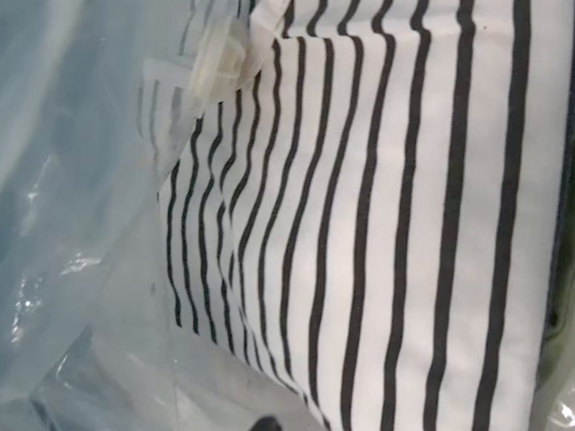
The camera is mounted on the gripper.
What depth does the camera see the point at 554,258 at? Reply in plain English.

13.5 cm from the camera.

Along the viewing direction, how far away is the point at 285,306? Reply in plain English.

Close to 21.5 cm.

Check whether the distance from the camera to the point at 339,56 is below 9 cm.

No

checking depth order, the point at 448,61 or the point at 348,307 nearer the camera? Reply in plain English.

The point at 448,61 is closer.

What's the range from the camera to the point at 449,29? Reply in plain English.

The point at 449,29 sits about 14.7 cm away.

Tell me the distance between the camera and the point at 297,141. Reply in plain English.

Maybe 21.4 cm.

